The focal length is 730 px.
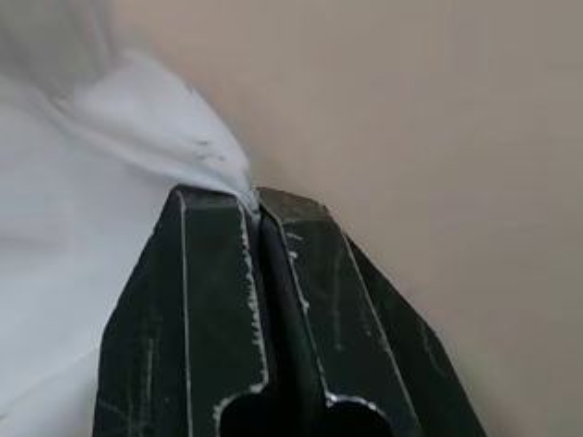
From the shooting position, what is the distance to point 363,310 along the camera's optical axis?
6.9 centimetres

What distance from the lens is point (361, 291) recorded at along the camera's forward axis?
7.1 centimetres

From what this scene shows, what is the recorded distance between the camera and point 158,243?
2.88 inches

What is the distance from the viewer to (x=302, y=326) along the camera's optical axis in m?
0.07

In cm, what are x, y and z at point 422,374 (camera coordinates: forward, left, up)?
(6.5, -1.1, -1.3)

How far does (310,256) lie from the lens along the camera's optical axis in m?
0.07

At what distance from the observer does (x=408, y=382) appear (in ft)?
0.21

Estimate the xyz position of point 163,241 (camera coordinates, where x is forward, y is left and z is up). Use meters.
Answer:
(0.073, 0.013, -0.002)

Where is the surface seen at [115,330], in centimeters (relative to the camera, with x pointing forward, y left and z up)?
(6.6, 1.6, -1.0)

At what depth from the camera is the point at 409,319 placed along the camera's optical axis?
70mm

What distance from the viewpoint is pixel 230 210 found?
77 millimetres

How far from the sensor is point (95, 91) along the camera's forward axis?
0.10 meters
